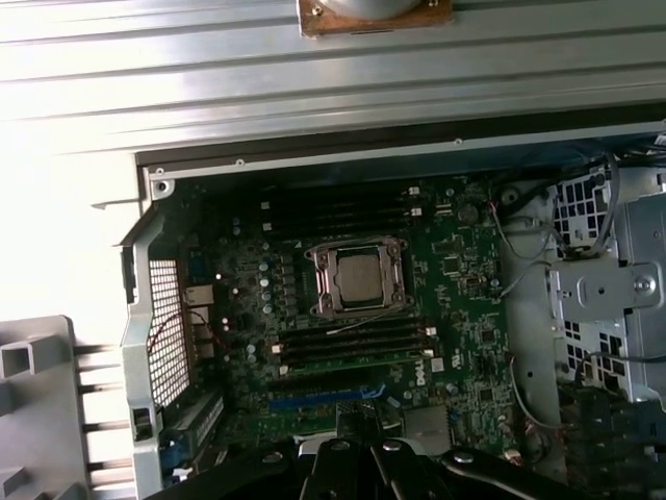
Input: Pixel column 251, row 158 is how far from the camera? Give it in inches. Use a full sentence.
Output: The depth of pixel column 251, row 158 is 10.0 in.
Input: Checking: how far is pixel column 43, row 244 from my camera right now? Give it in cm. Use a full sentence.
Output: The camera sees pixel column 43, row 244 at a depth of 41.6 cm.
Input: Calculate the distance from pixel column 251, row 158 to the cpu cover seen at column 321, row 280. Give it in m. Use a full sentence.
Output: Measured in 3D, the distance from pixel column 251, row 158 to the cpu cover seen at column 321, row 280 is 0.172 m.
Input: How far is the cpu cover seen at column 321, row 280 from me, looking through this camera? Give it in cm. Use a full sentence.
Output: In this image, the depth of the cpu cover seen at column 321, row 280 is roughly 40.0 cm.
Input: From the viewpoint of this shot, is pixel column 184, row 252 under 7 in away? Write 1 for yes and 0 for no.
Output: 0
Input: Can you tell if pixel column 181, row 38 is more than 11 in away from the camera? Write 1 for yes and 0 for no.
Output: 1
